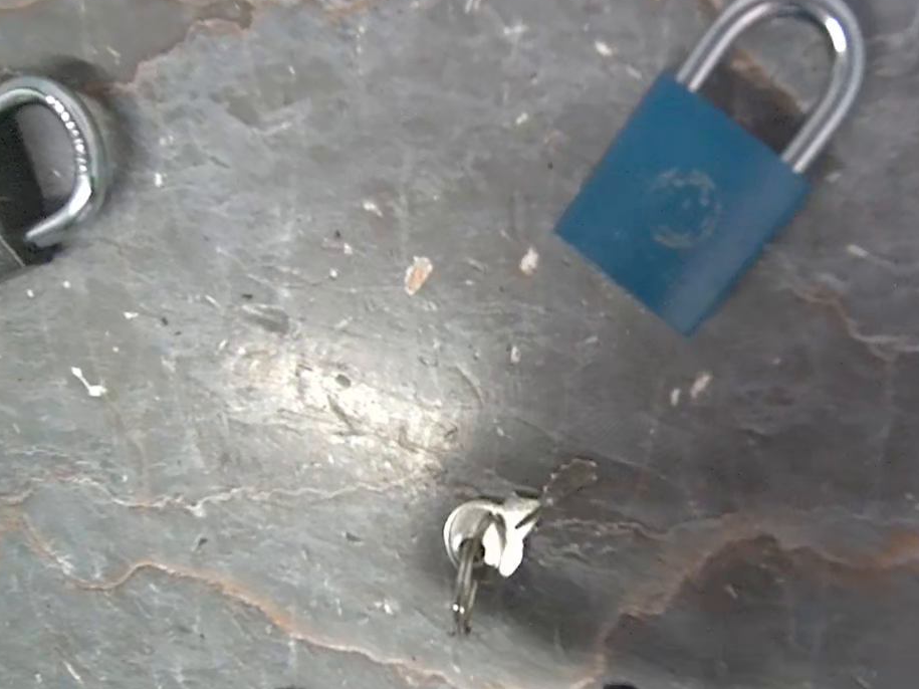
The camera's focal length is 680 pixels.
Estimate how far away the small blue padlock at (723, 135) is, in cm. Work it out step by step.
Real size ≈ 2.4 cm
Edges: (656, 82), (804, 199)
Size in the image = √((804 − 656)² + (199 − 82)²) = 189 px
Depth = focal length × real size / size in the image = 680 × 2.4 / 189 = 8.6 cm
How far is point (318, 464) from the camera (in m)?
0.127
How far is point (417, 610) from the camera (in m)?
0.128
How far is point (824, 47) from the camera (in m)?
0.091
